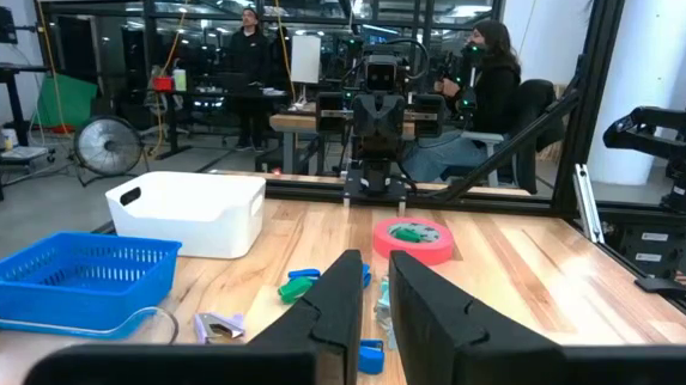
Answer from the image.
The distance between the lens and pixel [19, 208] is 285 centimeters.
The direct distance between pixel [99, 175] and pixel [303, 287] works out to 380 centimeters.
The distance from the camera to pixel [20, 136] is 390 centimeters.
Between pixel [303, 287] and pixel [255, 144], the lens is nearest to pixel [303, 287].
